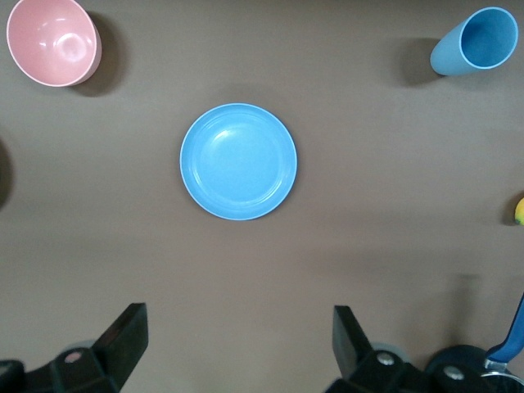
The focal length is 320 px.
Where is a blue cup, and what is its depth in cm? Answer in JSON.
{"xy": [483, 41], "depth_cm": 48.6}
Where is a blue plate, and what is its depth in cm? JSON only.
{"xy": [239, 153], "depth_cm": 55.4}
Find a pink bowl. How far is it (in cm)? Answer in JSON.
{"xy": [53, 38], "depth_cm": 52.0}
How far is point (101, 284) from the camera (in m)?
0.601
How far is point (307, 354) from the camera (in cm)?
62.2
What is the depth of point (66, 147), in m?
0.560
